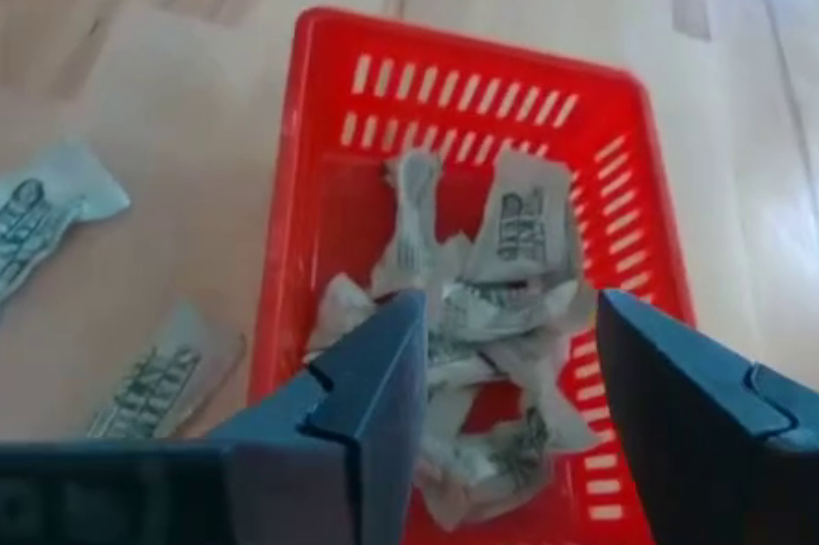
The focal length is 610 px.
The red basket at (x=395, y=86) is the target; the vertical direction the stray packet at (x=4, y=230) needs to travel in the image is up.
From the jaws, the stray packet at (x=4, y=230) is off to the left as seen in the photo.
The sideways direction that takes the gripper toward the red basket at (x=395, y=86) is left.
